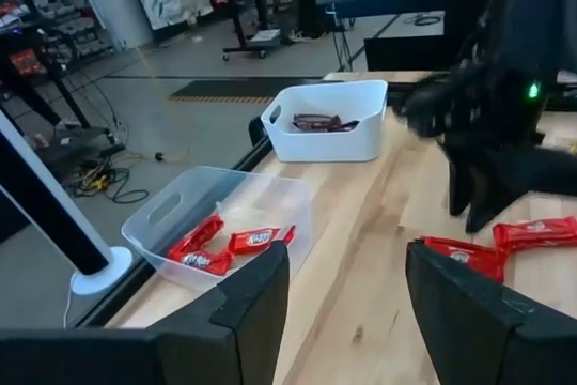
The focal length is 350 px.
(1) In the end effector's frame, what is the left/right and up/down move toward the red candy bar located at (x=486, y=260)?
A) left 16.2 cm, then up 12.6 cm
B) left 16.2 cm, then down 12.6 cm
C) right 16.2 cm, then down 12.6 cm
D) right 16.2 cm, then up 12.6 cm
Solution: C
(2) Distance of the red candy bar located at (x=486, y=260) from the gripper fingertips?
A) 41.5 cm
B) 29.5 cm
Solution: B
